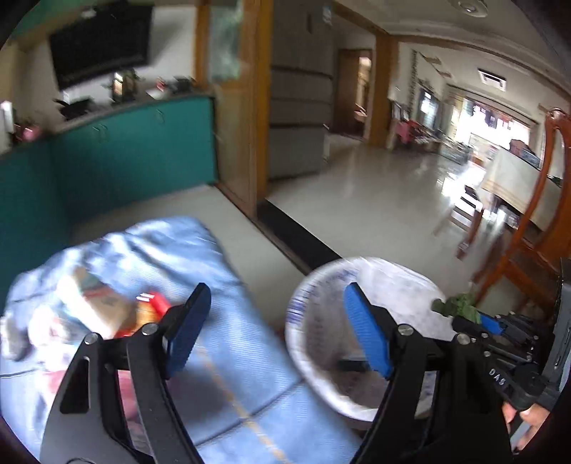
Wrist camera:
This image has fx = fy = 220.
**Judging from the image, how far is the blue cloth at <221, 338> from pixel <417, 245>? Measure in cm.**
approx 141.5 cm

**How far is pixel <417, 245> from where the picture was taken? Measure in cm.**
Somewhere near 123.2 cm.

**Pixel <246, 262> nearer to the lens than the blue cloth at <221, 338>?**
no

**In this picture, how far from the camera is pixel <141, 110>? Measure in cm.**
Estimated at 112.7 cm.

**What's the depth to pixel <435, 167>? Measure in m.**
It's 3.105 m away.

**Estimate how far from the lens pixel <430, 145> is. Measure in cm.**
374.9 cm.

